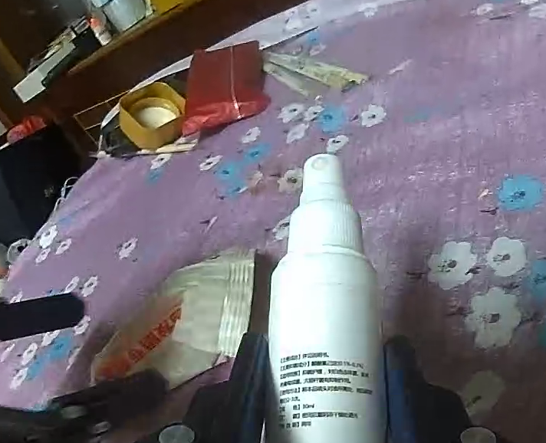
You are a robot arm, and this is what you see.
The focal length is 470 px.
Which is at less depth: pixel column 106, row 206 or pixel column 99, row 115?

Pixel column 106, row 206.

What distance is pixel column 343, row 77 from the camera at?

Approximately 15.5 in.

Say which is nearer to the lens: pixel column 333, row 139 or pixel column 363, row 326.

Pixel column 363, row 326.

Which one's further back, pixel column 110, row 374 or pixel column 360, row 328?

Pixel column 110, row 374.

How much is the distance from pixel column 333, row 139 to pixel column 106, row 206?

Approximately 9.8 in.

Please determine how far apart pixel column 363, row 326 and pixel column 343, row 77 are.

Approximately 12.8 in.

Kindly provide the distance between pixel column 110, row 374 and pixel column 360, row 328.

Approximately 6.1 in.

